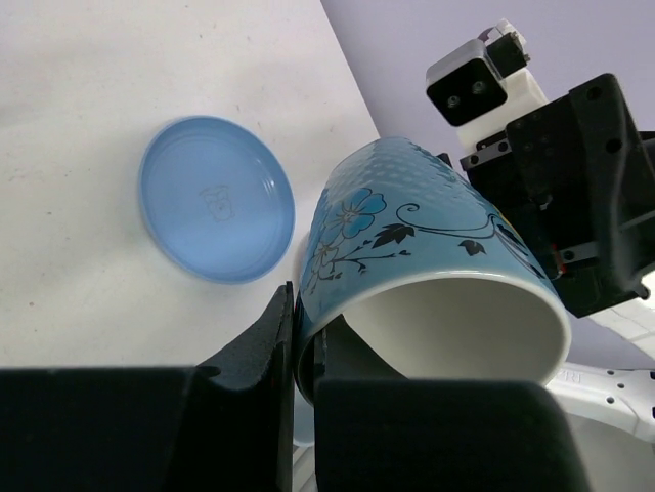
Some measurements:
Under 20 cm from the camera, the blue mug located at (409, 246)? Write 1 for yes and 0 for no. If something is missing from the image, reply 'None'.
1
